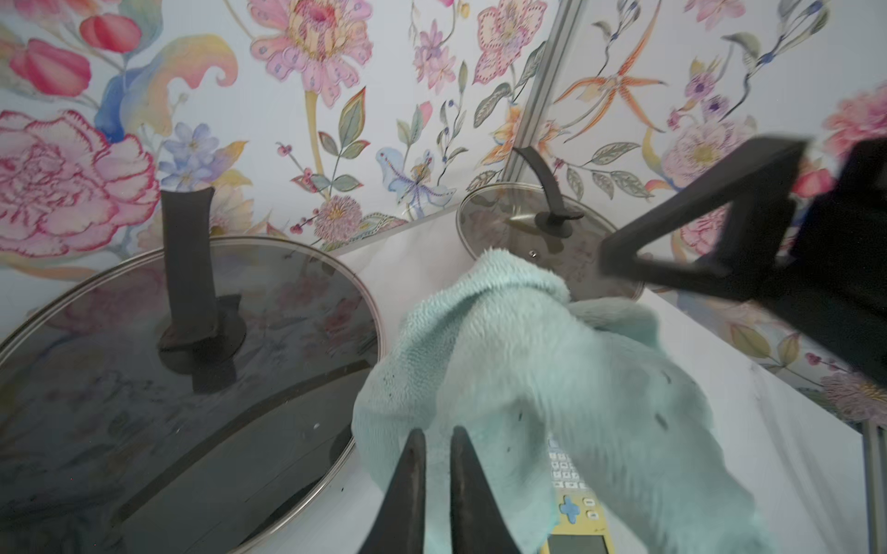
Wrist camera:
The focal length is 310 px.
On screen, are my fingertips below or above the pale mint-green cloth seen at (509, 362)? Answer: below
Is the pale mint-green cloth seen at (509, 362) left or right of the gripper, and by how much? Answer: right 2.4 centimeters
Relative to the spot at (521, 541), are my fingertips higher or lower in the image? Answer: higher
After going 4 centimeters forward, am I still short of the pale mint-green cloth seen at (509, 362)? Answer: no
